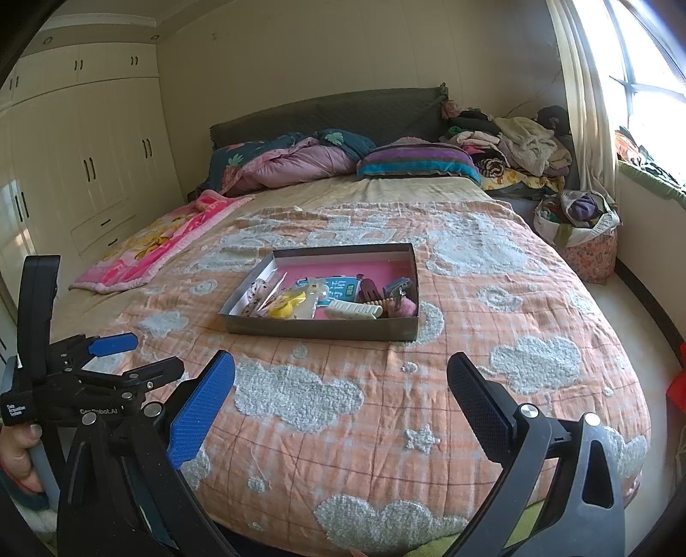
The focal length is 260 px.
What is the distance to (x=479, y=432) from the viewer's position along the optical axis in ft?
0.25

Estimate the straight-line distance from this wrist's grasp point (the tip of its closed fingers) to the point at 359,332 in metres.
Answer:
0.22

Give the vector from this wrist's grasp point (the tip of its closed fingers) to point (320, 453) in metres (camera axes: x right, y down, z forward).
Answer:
(-0.022, 0.140, 0.098)

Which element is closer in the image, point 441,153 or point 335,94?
point 441,153

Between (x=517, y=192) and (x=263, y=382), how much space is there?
175.3 cm

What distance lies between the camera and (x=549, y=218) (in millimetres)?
1112

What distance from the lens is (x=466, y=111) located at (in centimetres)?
155.0

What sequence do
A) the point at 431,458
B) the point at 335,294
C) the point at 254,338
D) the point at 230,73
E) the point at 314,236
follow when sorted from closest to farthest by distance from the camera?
1. the point at 431,458
2. the point at 254,338
3. the point at 335,294
4. the point at 314,236
5. the point at 230,73

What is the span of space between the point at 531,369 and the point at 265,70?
278.2 centimetres

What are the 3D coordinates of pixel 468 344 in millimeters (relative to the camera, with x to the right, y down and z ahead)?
(168, 83, 312)

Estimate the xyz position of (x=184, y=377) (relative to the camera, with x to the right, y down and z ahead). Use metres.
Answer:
(-0.234, 0.143, 0.324)

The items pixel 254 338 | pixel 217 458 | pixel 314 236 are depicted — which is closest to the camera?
pixel 217 458

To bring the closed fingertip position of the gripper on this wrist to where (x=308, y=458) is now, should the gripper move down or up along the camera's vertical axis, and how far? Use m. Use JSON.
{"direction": "down", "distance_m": 0.145}

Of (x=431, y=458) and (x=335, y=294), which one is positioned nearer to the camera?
(x=431, y=458)

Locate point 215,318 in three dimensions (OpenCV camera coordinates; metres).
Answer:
(-0.229, 0.069, 0.440)

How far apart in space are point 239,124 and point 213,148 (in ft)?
1.19

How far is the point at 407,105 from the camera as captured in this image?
1717mm

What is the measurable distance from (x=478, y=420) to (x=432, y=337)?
0.26 m

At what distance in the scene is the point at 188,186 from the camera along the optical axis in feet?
8.42

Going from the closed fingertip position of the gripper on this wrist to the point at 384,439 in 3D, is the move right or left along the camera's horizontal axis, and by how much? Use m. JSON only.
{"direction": "right", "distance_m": 0.043}

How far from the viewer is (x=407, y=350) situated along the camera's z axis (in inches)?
12.79

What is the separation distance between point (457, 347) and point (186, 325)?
0.46m

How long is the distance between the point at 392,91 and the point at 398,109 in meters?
0.21

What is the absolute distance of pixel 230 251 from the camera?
699 mm

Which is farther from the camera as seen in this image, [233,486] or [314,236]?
[314,236]

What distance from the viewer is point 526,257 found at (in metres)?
0.46

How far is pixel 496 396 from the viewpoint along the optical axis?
0.08 meters
